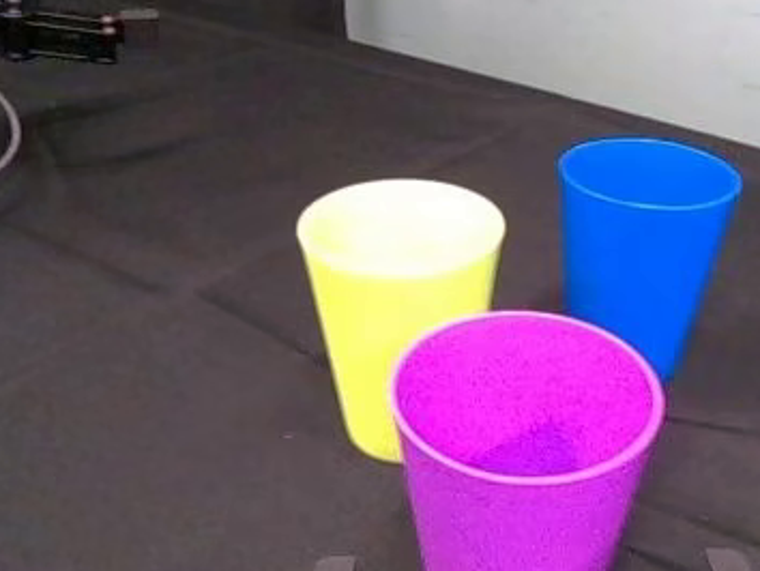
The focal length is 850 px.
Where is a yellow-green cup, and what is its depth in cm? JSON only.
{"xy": [404, 252], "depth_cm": 29.8}
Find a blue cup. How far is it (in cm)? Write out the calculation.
Location: (651, 288)
Edge pixels: (564, 224), (708, 273)
Size in the image = √((708 - 564)² + (273 - 224)²) = 152 px
Physical size ≈ 5.4 cm
Distance = focal length × physical size / size in the image = 850 × 5.4 / 152 = 30.2 cm
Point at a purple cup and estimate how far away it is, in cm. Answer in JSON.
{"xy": [527, 413], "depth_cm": 23.7}
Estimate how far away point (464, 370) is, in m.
0.23
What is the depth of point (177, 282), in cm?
38.8
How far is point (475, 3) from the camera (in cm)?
95.0
